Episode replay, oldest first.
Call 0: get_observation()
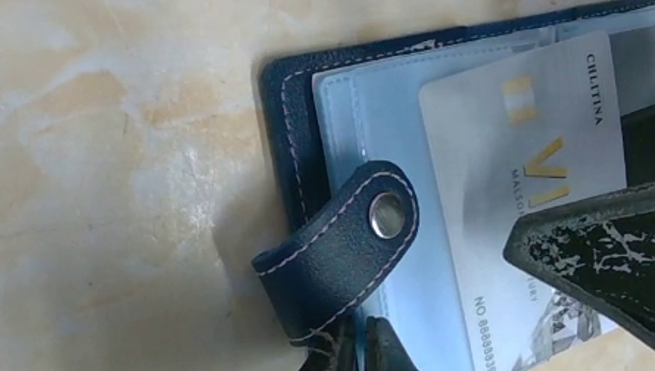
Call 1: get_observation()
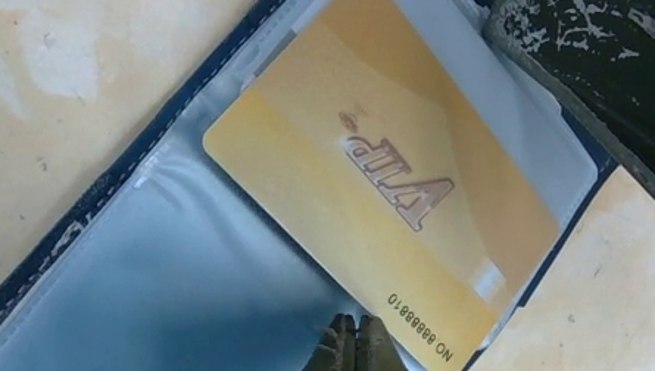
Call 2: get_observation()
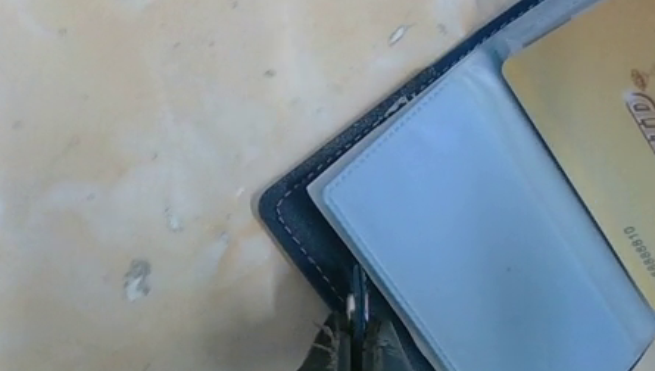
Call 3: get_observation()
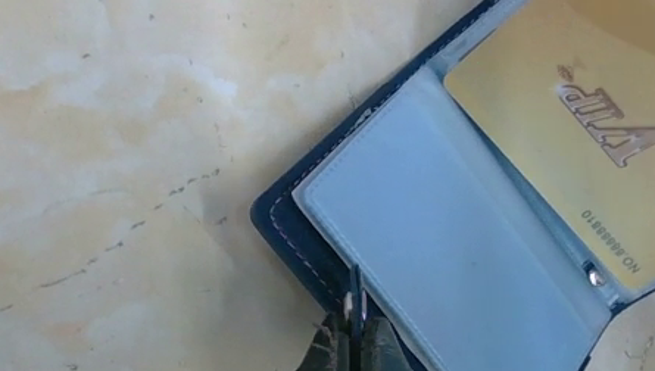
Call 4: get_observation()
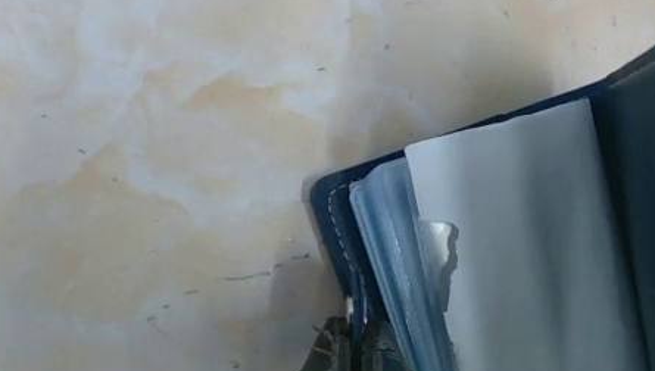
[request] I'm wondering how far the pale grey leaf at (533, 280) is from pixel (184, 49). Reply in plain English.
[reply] The estimated distance from the pale grey leaf at (533, 280) to pixel (184, 49) is 0.097 metres.
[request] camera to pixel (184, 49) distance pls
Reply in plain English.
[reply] Pixel (184, 49) has a depth from the camera of 0.144 metres.
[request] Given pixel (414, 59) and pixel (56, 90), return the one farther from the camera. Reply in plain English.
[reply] When pixel (414, 59) and pixel (56, 90) are compared by camera distance, the farther is pixel (414, 59).
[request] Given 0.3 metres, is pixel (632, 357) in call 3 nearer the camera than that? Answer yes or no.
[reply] yes
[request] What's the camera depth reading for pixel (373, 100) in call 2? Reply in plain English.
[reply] The camera sees pixel (373, 100) in call 2 at a depth of 0.151 metres.
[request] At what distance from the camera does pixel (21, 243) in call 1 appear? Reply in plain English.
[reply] The camera depth at pixel (21, 243) in call 1 is 0.126 metres.
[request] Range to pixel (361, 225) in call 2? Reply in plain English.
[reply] The image puts pixel (361, 225) in call 2 at a depth of 0.146 metres.
